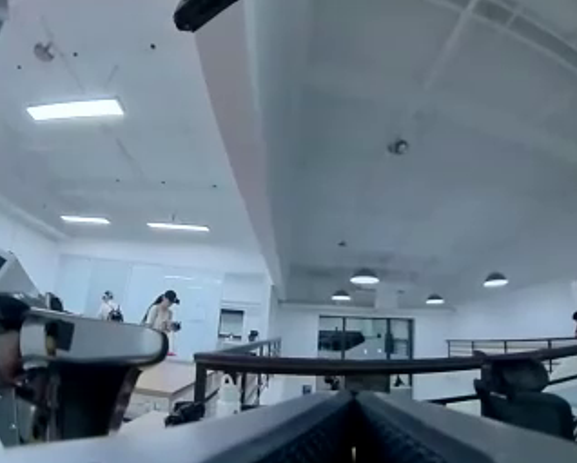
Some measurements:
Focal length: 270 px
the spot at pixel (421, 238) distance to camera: 216.3 in
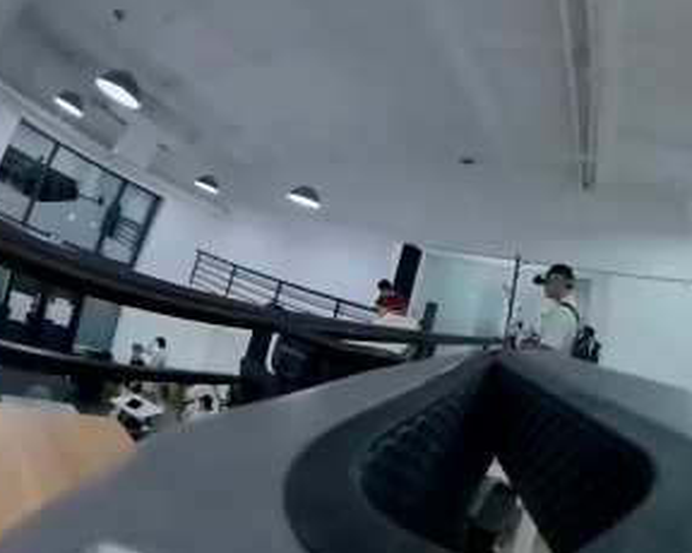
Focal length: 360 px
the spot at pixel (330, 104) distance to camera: 180.7 in
